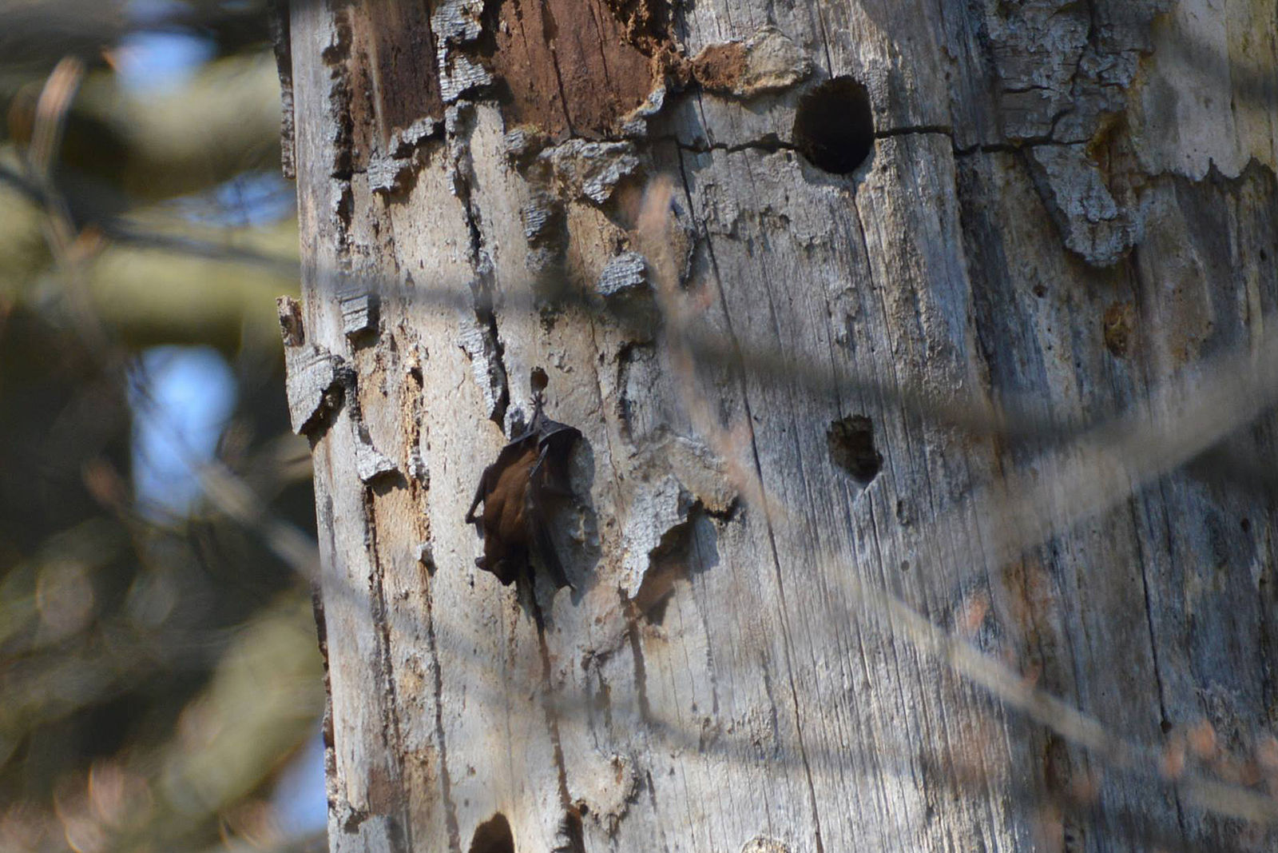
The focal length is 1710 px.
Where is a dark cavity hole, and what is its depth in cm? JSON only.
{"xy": [835, 125], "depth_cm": 70.6}
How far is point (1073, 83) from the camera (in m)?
0.700
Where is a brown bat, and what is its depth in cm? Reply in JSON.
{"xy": [525, 495], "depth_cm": 69.1}
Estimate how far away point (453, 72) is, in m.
0.735
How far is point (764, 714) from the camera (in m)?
0.662
